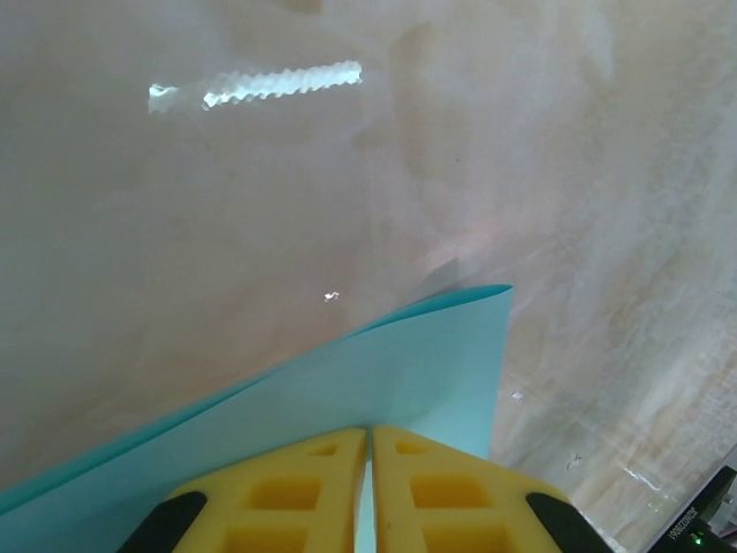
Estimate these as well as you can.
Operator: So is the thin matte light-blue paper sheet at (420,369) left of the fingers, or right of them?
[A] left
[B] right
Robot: B
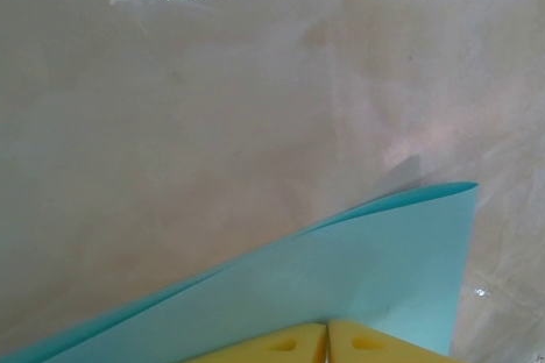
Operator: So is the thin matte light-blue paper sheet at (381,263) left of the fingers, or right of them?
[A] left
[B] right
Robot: B
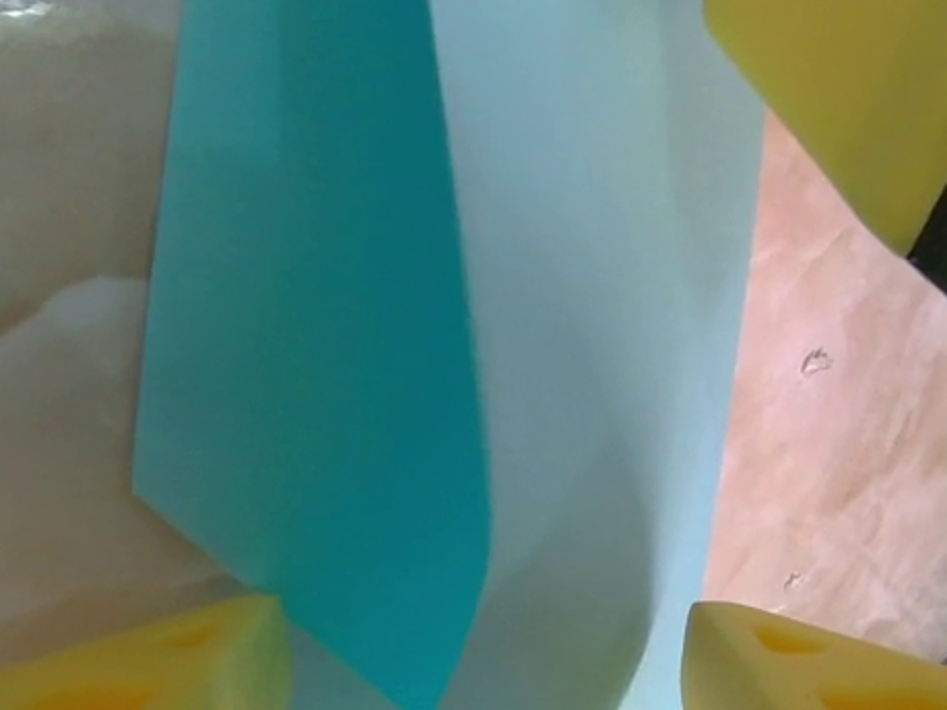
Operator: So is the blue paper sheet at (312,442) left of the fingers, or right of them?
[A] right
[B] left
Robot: B
